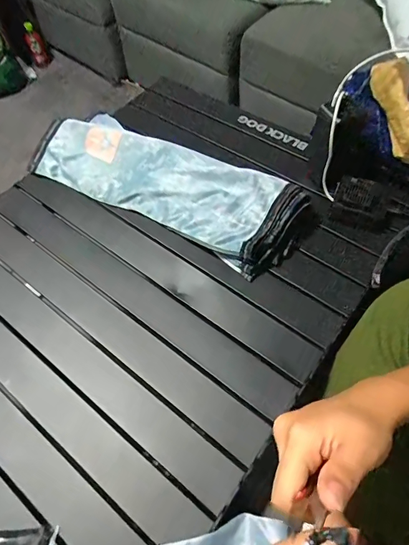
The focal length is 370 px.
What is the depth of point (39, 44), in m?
1.542
